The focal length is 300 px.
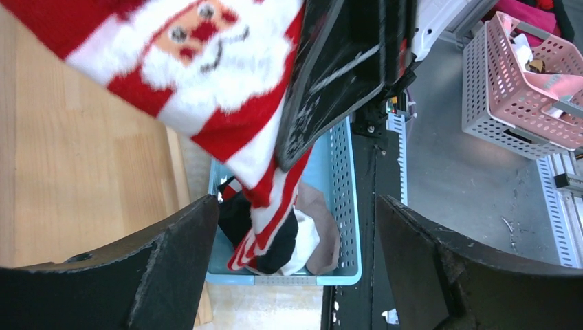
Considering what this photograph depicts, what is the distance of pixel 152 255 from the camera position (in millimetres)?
83

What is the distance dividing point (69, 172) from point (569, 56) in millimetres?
1025

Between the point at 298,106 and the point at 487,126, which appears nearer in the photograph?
the point at 298,106

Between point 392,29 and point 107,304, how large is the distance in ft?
0.478

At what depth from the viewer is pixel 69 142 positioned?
1.456 ft

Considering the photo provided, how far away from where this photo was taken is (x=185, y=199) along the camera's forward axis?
41.2cm

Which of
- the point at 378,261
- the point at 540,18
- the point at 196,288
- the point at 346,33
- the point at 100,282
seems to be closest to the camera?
the point at 100,282

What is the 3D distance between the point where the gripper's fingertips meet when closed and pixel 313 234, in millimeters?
315

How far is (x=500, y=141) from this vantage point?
646 millimetres

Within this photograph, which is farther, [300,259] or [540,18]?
[540,18]

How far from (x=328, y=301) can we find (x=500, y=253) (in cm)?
41.8

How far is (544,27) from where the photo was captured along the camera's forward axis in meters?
0.704

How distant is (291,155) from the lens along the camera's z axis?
131 millimetres

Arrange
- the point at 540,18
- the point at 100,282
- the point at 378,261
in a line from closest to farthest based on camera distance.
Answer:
the point at 100,282, the point at 378,261, the point at 540,18

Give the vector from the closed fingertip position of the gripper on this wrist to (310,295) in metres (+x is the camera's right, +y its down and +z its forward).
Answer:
(0.021, 0.179, 0.302)

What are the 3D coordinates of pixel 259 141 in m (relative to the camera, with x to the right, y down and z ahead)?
(-0.014, -0.009, 0.114)

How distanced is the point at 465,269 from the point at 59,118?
0.566 m

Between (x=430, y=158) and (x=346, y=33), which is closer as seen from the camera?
(x=346, y=33)

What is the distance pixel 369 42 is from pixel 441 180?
52.2 cm

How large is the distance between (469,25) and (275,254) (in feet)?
2.583

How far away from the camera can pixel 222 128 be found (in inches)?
4.20

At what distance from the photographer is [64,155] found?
1.429 ft

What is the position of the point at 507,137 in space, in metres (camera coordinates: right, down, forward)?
(0.447, -0.059, 0.622)

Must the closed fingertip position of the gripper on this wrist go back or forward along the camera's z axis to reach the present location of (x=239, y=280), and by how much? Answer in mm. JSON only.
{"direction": "forward", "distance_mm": 207}

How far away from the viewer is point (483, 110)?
1.979 ft

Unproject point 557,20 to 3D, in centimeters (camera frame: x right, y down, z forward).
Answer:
(66.3, -36.8, 74.7)

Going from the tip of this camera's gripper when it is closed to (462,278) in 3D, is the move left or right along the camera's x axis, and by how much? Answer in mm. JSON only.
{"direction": "right", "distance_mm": 41}
